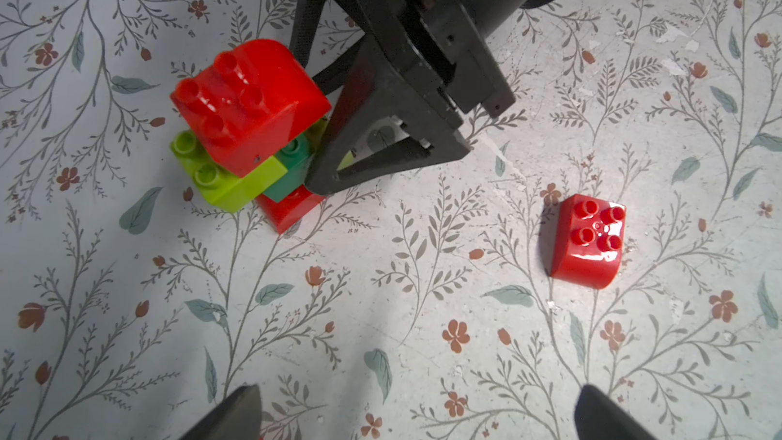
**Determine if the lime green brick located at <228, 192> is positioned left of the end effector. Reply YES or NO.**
YES

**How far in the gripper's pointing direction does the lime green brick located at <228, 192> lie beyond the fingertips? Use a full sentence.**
Only counting the approach direction, the lime green brick located at <228, 192> is forward of the fingertip plane by 0.08m.

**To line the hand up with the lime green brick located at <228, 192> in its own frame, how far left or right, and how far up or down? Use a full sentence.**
The in-plane displacement from the gripper axis to the lime green brick located at <228, 192> amounts to 0.08m to the left and 0.03m up.

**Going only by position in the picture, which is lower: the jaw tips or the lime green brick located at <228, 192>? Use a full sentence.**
The jaw tips are lower in the picture.

